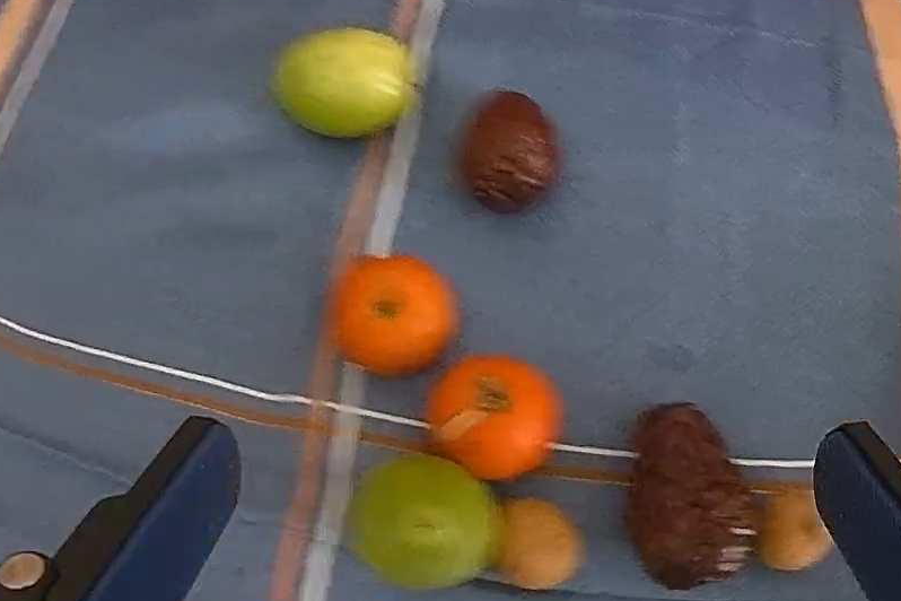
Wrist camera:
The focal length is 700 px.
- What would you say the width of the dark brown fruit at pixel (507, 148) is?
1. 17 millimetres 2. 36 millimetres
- 2
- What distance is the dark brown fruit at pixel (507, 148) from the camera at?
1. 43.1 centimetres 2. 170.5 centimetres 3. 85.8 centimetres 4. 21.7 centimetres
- 4
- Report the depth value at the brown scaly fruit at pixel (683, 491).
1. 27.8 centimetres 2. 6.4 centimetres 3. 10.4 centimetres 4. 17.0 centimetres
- 4
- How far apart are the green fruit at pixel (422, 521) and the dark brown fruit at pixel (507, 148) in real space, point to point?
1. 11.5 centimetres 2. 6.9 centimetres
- 1
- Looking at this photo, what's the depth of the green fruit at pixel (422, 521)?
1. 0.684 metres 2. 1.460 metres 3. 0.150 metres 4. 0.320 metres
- 3
